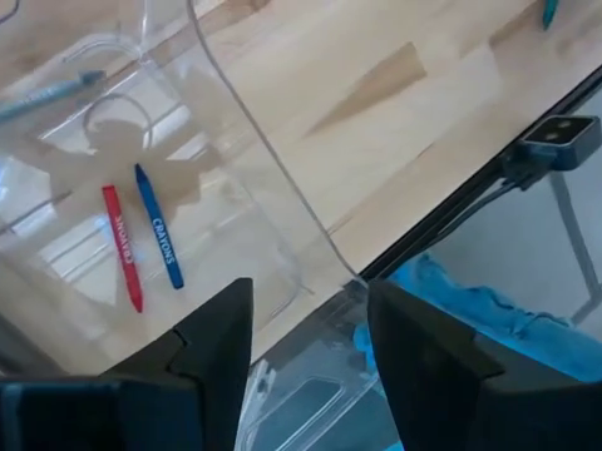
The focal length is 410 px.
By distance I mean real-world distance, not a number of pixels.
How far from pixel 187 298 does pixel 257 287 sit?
54 millimetres

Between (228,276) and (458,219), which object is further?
(458,219)

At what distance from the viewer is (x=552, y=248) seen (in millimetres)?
1838

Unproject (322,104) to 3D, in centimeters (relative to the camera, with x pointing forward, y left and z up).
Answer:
(30.8, -1.6, 9.1)

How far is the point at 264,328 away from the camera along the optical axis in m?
0.326

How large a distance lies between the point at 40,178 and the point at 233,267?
0.141 metres

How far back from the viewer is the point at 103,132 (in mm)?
251

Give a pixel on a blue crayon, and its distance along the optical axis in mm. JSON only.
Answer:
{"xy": [162, 241], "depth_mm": 275}

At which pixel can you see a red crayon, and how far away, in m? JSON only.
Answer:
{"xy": [122, 246], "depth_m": 0.267}

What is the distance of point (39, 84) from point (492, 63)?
0.354 m

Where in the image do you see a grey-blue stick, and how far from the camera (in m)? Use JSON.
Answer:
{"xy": [28, 103], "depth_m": 0.232}

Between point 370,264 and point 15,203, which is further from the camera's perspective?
point 370,264

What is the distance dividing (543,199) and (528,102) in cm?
157.9

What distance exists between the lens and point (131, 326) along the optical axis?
0.282 metres

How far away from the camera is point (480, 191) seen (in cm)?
38.9

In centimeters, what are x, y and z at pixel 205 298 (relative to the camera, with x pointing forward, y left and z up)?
(30.0, 7.2, -5.5)

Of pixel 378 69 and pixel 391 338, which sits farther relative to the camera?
pixel 378 69

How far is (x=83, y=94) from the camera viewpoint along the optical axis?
24.3cm

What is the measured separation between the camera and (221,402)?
66mm

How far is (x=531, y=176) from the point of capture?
1.215 ft
